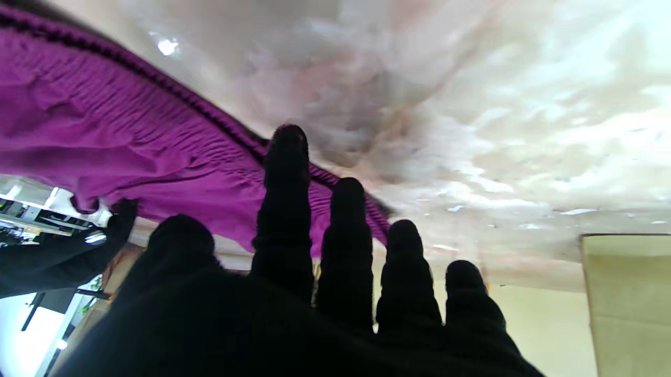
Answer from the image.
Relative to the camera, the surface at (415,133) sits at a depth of 4.9 in.
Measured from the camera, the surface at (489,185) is 6.2 in away.
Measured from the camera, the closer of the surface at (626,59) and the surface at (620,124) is the surface at (626,59).
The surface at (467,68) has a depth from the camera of 3.5 in.
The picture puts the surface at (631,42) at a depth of 2.9 in.
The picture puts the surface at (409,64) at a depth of 3.6 in.
